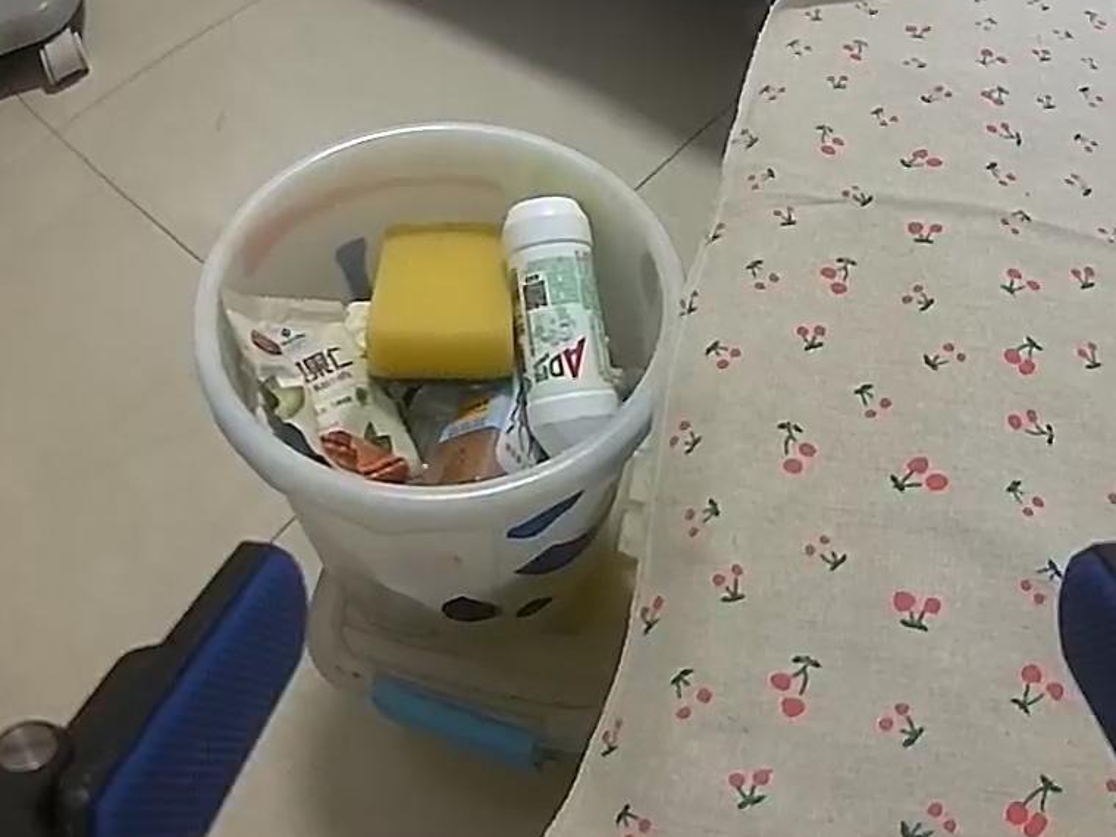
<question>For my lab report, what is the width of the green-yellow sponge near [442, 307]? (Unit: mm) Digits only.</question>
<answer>57</answer>
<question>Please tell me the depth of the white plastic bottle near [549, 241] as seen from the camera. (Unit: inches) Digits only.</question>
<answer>14.4</answer>
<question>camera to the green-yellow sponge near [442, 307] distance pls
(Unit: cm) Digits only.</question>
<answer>35.4</answer>
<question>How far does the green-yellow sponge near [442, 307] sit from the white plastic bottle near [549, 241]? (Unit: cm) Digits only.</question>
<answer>5.1</answer>
